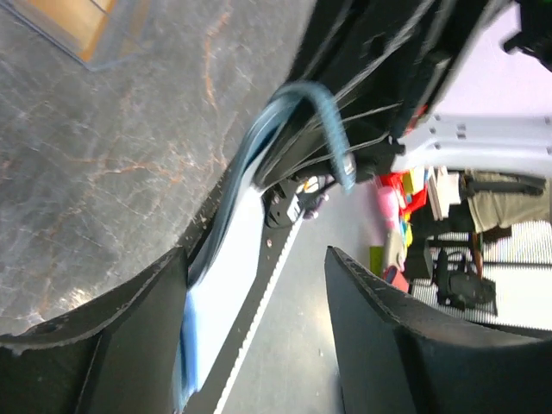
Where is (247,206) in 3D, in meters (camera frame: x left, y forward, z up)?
(0.014, 0.180, 0.000)

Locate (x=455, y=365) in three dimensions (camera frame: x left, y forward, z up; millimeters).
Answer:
(-24, 51, -22)

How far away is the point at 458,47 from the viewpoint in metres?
0.169

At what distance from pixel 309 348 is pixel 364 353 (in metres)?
0.486

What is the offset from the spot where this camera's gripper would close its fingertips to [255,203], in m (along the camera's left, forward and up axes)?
(0.002, 0.040, 0.020)

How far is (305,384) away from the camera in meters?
0.537

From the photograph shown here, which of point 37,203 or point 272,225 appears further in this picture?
point 272,225

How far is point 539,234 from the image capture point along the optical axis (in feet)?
11.295

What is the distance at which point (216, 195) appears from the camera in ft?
1.297

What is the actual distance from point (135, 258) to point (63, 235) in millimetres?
64

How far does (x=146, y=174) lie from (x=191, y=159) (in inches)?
2.29

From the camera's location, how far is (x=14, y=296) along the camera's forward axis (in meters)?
0.226

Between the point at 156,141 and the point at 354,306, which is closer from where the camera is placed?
the point at 354,306

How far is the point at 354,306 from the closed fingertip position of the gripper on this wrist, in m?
0.055

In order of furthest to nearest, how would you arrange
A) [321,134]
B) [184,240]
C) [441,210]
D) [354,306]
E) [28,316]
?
[441,210]
[184,240]
[28,316]
[321,134]
[354,306]

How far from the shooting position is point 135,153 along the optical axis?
1.010ft

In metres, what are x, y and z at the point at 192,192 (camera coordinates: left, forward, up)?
(0.082, 0.363, 0.014)

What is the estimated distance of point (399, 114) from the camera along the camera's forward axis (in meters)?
0.195

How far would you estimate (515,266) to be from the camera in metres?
3.459

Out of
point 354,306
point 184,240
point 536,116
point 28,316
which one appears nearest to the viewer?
point 354,306

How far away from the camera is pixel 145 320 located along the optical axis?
8.9 cm

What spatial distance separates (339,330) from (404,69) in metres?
0.121

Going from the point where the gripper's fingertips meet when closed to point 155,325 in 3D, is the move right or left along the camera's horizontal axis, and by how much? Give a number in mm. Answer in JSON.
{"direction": "left", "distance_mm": 24}

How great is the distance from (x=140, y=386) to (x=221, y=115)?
0.350 m

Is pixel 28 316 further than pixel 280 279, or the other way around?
pixel 280 279

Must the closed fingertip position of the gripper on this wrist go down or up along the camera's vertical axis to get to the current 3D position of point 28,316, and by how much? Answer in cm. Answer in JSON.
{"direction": "down", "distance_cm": 5.1}

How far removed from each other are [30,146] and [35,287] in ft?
0.304
